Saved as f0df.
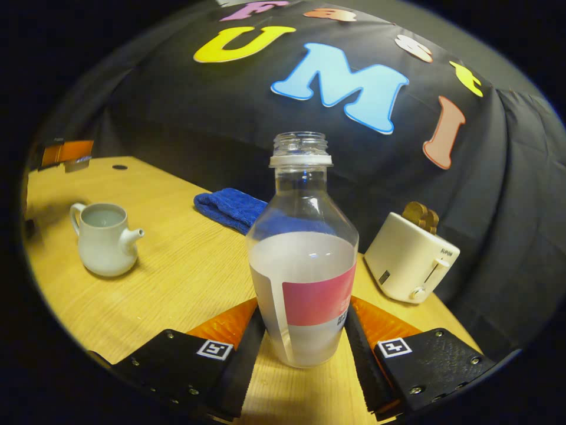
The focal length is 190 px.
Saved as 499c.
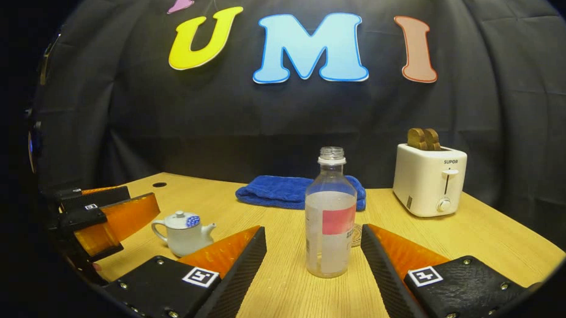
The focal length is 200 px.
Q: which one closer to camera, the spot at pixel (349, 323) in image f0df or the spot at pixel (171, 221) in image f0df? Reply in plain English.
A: When the spot at pixel (349, 323) in image f0df and the spot at pixel (171, 221) in image f0df are compared by distance to the camera, the closer is the spot at pixel (349, 323) in image f0df.
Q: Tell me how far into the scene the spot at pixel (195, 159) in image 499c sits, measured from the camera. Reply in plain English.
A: The distance from the camera to the spot at pixel (195, 159) in image 499c is 0.670 m.
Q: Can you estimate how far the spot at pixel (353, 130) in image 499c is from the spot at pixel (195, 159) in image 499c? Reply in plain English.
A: The distance from the spot at pixel (195, 159) in image 499c to the spot at pixel (353, 130) in image 499c is 0.552 m.
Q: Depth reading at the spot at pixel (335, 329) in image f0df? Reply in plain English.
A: The distance from the camera to the spot at pixel (335, 329) in image f0df comes out to 0.091 m.
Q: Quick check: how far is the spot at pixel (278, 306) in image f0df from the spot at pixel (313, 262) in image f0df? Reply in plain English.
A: The 3D distance between the spot at pixel (278, 306) in image f0df and the spot at pixel (313, 262) in image f0df comes to 0.033 m.
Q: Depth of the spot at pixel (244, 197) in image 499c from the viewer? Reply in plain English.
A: The distance from the camera to the spot at pixel (244, 197) in image 499c is 0.489 m.
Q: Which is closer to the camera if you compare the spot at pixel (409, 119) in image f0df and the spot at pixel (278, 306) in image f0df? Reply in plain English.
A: Of the spot at pixel (409, 119) in image f0df and the spot at pixel (278, 306) in image f0df, nearest the camera position is the spot at pixel (278, 306) in image f0df.
